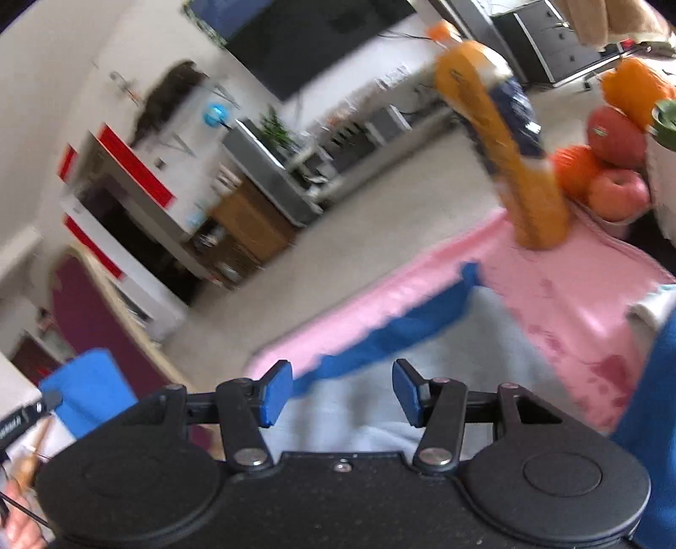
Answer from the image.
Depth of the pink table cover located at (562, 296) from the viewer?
0.28 metres

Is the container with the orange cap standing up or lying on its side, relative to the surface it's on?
It is standing upright on the surface.

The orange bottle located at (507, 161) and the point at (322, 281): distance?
1.39 metres

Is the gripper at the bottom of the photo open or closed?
The gripper is open, with a gap between its two blue-tipped fingers.

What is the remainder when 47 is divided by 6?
The remainder is 5.

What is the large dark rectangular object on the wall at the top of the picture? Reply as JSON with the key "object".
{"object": "television"}

